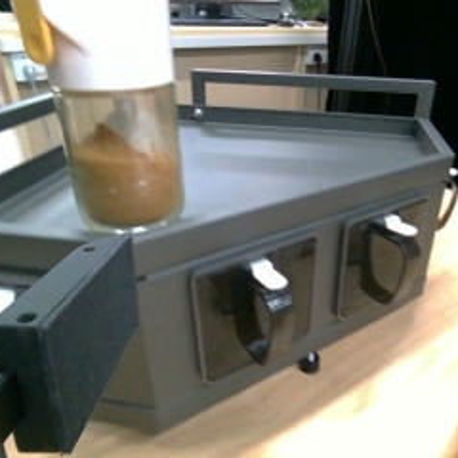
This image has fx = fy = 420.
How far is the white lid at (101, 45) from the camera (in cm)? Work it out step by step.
Actual size ~ 4.6 cm
Edge pixels: (54, 45), (170, 45)
Apparent size = 170 - 54 = 116 px
Distance from the camera = focal length * actual size / apparent size = 420 * 4.6 / 116 = 16.7 cm
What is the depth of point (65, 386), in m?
0.070
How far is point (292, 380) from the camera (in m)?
0.296
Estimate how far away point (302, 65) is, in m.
1.787
